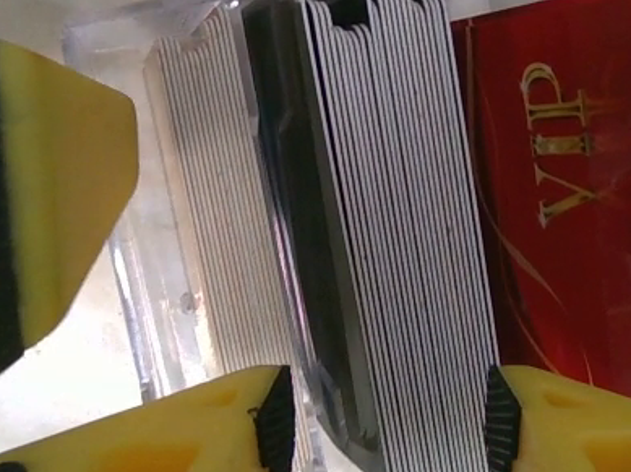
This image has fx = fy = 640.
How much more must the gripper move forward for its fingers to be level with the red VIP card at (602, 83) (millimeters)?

Still 27 mm.

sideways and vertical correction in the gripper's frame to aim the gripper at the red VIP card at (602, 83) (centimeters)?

The sideways and vertical offset from the gripper's axis to the red VIP card at (602, 83) is 3.3 cm right and 3.9 cm up.

